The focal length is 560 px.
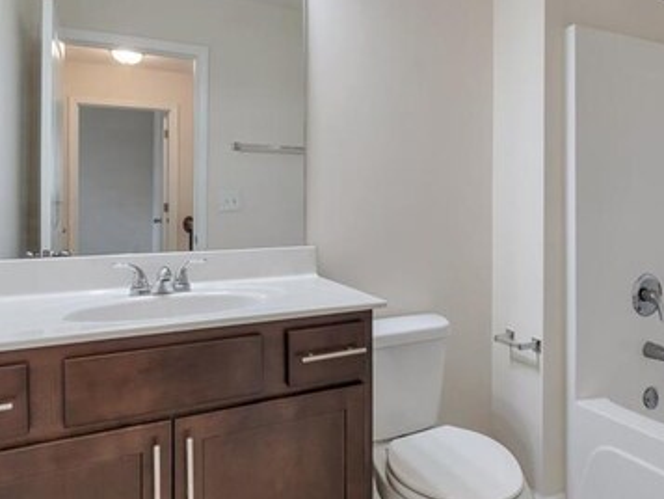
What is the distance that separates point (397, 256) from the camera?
6.64 feet

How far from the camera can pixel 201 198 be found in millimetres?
1839

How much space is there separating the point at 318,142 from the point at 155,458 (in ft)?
3.48

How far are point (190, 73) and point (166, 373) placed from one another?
3.17ft

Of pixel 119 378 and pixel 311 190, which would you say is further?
pixel 311 190

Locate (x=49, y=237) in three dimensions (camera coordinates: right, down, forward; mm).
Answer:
(-755, -41, 1696)

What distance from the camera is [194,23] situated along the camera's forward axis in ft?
5.87

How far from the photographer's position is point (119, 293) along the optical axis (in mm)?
1688

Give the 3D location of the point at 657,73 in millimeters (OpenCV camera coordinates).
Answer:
(1298, -703, 1995)

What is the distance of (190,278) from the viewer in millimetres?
1787

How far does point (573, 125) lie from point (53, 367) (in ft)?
5.51

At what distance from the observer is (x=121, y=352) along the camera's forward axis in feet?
4.03

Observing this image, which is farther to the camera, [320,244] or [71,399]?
[320,244]

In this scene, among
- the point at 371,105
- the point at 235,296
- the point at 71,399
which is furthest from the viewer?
the point at 371,105

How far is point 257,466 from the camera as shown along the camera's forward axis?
1352 mm

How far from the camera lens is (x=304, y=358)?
4.51 ft

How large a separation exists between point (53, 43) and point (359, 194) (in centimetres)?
99

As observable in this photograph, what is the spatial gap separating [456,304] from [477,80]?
2.90 feet

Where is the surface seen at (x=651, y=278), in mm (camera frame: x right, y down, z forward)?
(1265, 118, 2031)

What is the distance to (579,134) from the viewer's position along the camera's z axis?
187 cm

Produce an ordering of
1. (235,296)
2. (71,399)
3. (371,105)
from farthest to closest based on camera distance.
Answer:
(371,105), (235,296), (71,399)

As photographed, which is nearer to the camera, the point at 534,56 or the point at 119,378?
the point at 119,378

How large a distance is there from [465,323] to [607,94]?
3.37ft
